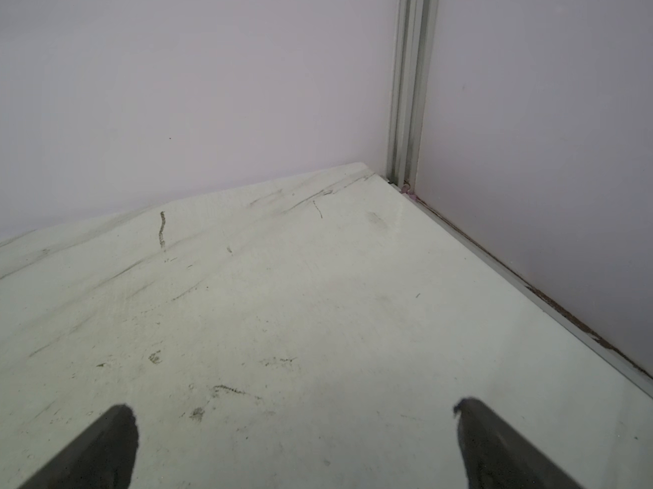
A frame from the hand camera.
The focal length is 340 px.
**What's the z-distance of the spot at (347, 471) from the camera?**
18.2 centimeters

**Tell me how far into the scene the spot at (637, 285) sits, measured from the camera.**
27.9 centimeters

**Give me the range from the camera to the spot at (90, 116).**
32.0 centimeters

